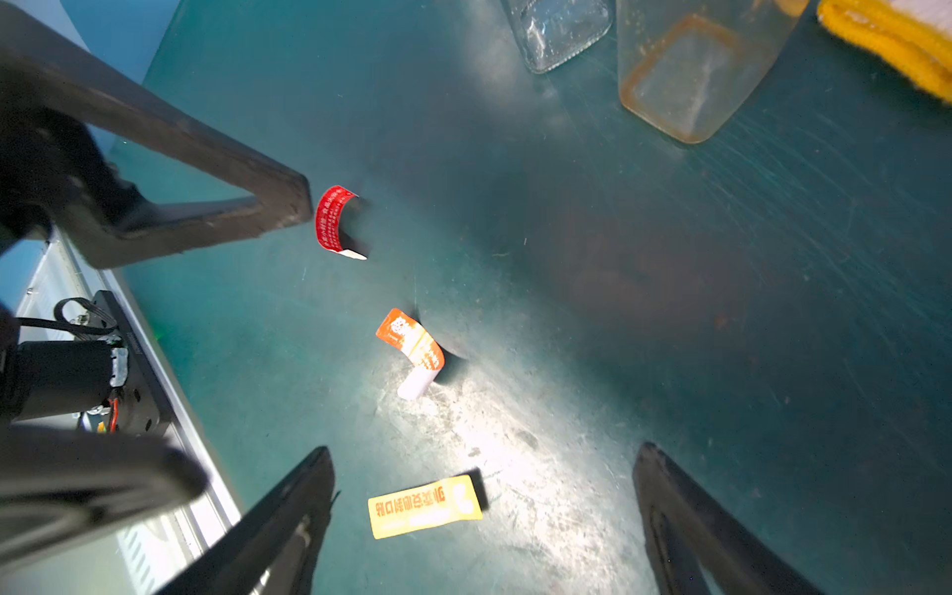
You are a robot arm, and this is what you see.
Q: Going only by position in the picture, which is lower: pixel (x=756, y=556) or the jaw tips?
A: In the picture, pixel (x=756, y=556) appears lower than the jaw tips.
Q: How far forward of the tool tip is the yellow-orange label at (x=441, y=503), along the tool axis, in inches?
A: About 2.2 in.
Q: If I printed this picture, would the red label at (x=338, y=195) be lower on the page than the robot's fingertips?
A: No.
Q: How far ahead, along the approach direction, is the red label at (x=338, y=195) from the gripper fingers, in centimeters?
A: 18.7 cm in the pointing direction.
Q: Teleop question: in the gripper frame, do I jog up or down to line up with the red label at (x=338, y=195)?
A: It's up.
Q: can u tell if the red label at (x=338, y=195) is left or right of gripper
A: Confirmed: left.
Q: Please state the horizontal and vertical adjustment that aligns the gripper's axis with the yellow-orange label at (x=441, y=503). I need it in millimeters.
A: It's 21 mm left and 106 mm down.
